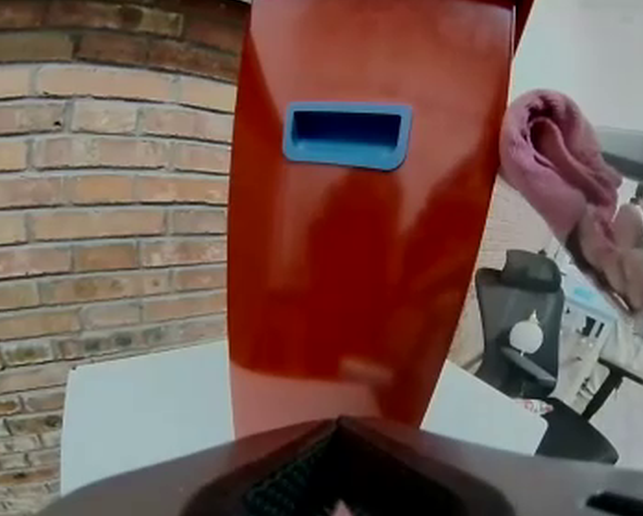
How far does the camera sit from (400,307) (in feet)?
0.54

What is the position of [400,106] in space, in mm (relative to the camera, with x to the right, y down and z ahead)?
(42, -84, 141)

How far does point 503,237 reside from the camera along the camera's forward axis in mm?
1488

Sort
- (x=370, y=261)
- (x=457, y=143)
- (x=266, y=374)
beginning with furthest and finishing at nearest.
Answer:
(x=266, y=374)
(x=370, y=261)
(x=457, y=143)

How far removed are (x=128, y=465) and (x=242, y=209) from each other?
1.300 ft

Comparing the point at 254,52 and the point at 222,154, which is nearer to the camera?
the point at 254,52

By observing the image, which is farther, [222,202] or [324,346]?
[222,202]

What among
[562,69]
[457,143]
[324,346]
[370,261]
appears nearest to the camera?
[457,143]

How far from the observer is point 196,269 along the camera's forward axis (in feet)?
1.80

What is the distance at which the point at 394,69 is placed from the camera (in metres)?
0.14

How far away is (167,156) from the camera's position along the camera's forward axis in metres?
0.46

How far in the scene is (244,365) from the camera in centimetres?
23.7

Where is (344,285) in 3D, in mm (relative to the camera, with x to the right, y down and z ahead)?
(15, 18, 176)

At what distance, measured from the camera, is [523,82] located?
86.4 centimetres

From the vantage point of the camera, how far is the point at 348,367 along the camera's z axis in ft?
0.61

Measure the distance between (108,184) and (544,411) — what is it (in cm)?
151.9

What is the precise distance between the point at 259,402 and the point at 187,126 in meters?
0.47

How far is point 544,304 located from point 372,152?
138.9cm

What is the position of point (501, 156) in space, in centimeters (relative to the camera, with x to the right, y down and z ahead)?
(9.2, -5.4, 12.5)

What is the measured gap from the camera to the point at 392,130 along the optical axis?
14.8 cm

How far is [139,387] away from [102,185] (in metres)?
0.36

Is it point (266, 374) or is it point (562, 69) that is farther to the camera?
point (562, 69)

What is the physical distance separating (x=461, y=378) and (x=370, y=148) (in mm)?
625
